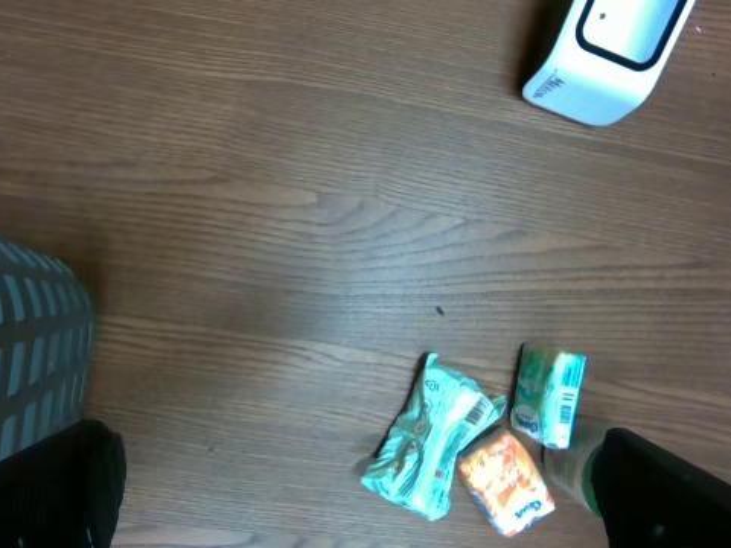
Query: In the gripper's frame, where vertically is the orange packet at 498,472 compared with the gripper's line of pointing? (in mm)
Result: 251 millimetres down
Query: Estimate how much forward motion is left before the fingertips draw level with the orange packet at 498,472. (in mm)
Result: About 222 millimetres
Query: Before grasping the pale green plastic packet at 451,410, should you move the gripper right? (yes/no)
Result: Yes
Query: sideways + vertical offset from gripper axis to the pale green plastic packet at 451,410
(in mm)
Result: 78 millimetres to the right; 199 millimetres down
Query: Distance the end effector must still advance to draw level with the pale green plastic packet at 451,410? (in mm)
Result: About 238 millimetres
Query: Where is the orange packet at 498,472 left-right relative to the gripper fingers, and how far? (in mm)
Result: 119 millimetres to the right
